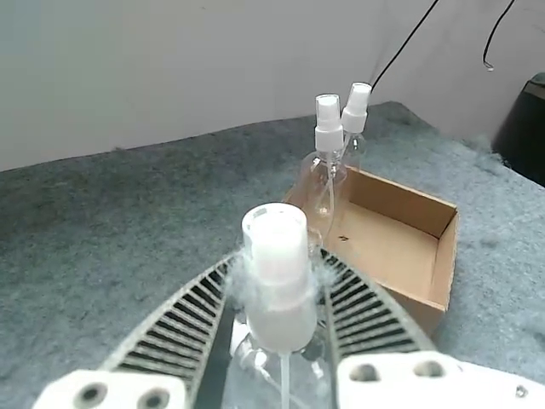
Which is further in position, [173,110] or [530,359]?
[173,110]

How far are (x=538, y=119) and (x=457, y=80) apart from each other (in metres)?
0.413

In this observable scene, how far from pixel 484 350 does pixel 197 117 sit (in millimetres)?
396

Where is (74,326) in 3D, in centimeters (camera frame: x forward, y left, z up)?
(27.3, 14.0, -8.7)

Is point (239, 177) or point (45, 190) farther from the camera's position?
point (239, 177)

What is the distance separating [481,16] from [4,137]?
78.9 cm

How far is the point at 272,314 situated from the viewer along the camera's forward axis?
0.116 metres

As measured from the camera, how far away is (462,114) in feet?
3.002

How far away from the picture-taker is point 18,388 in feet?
0.771

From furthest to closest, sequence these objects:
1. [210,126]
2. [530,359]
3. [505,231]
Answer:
[210,126]
[505,231]
[530,359]

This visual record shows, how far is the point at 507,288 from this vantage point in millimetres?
369

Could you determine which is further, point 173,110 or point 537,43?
point 537,43

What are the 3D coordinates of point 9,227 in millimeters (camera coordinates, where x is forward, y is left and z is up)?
(335, 228, -20)

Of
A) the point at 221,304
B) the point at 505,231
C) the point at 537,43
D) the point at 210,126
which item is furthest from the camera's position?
the point at 537,43

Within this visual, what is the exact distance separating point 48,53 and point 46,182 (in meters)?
0.123

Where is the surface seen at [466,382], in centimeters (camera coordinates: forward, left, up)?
(7.3, -3.7, -3.4)

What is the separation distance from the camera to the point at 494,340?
0.319 m

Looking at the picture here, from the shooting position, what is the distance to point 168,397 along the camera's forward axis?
0.071 m

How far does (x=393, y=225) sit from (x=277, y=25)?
28.5cm

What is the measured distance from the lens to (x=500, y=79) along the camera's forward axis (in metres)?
0.920

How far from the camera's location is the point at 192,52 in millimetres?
438

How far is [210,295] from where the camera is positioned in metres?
0.113

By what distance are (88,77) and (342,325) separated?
1.280 feet
